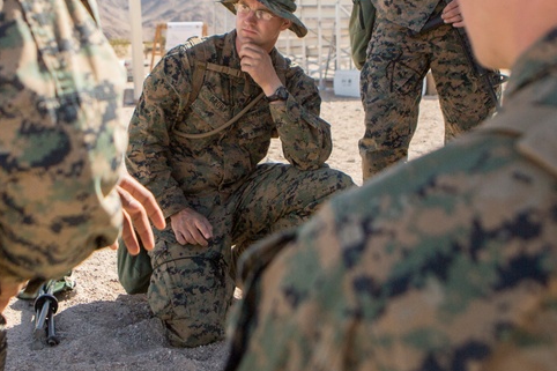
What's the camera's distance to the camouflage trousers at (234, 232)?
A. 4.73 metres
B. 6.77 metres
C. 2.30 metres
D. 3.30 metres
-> D.
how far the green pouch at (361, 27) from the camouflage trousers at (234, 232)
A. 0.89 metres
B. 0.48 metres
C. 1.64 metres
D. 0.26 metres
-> A.
